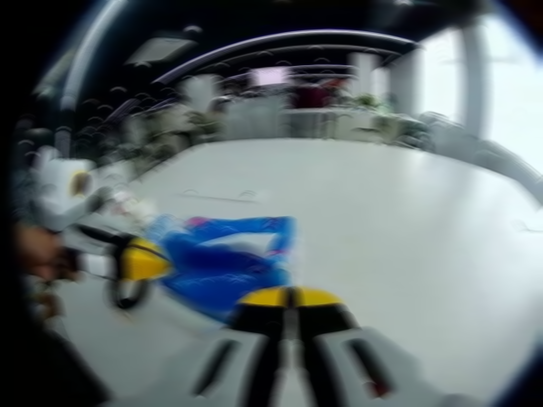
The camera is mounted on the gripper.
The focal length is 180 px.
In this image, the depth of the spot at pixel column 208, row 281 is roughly 5 inches.
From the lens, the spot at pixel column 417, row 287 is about 8 inches away.
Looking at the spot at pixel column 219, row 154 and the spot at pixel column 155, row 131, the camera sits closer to the spot at pixel column 219, row 154.
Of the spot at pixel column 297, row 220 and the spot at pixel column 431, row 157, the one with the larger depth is the spot at pixel column 431, row 157.
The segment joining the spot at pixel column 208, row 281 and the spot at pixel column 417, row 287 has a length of 11 inches.
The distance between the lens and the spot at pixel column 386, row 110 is 103 inches.
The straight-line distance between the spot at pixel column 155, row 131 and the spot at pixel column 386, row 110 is 228 inches.
